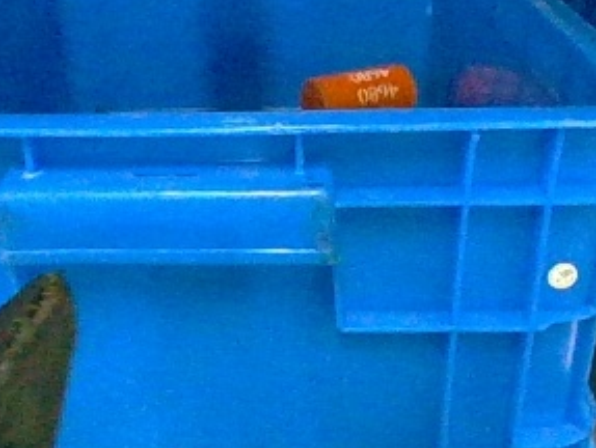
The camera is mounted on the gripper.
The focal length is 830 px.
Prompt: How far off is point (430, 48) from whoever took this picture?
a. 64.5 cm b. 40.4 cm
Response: a. 64.5 cm

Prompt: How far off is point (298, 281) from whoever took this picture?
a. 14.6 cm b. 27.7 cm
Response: b. 27.7 cm

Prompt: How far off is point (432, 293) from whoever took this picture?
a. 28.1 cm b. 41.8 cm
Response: a. 28.1 cm

